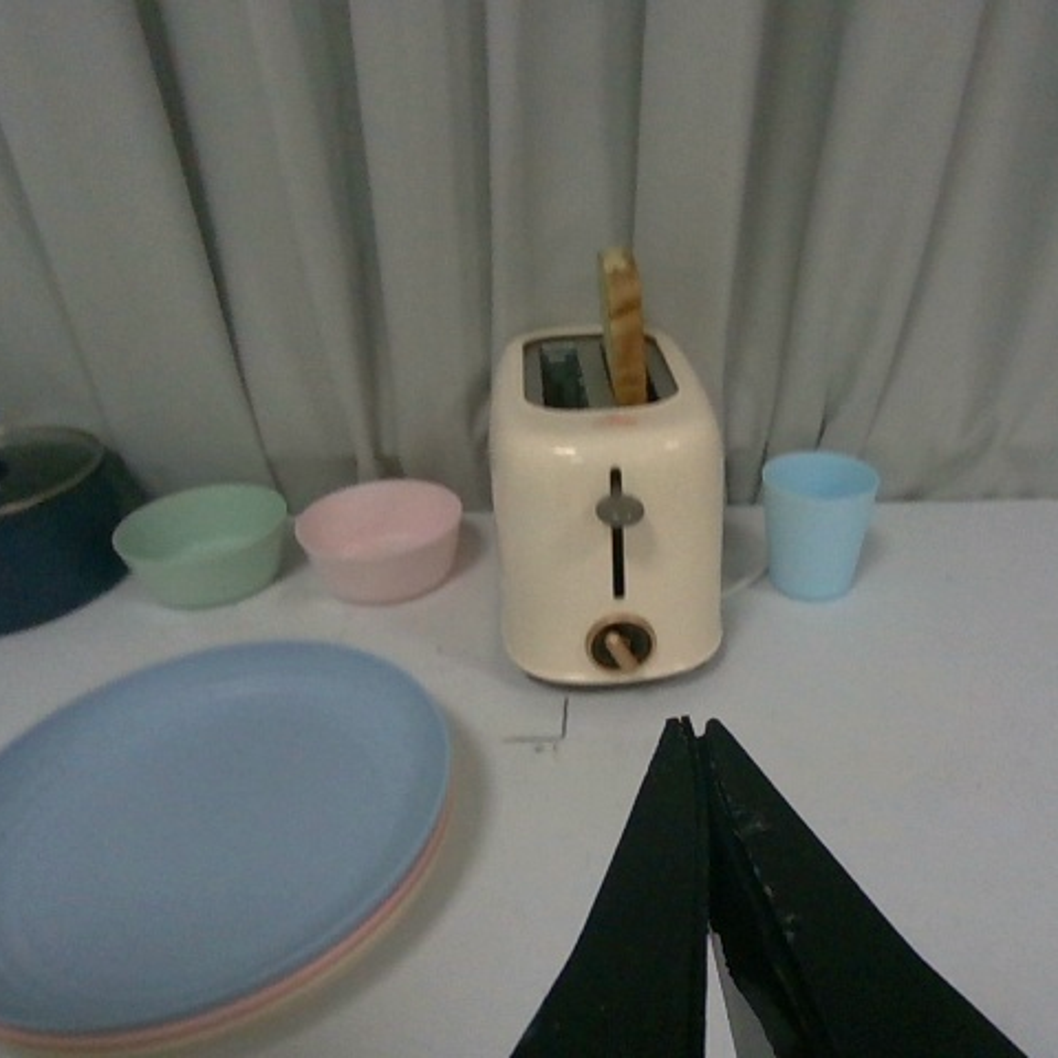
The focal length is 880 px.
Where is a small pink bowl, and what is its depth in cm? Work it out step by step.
Pixel: (389, 560)
Edge pixels: (298, 541), (457, 541)
Apparent span = 457 - 298 = 159 px
Real span ~ 11.3 cm
Depth = focal length * real span / apparent span = 880 * 11.3 / 159 = 62.5 cm
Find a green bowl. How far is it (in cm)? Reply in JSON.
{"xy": [221, 523], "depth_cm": 68.7}
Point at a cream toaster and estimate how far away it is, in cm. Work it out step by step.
Pixel: (609, 490)
Edge pixels: (494, 505), (721, 505)
Apparent span = 721 - 494 = 227 px
Real span ~ 12.5 cm
Depth = focal length * real span / apparent span = 880 * 12.5 / 227 = 48.5 cm
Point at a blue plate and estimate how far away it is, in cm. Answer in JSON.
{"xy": [201, 825], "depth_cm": 43.1}
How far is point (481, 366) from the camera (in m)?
0.653
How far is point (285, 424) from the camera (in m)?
0.686
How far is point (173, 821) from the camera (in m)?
0.434
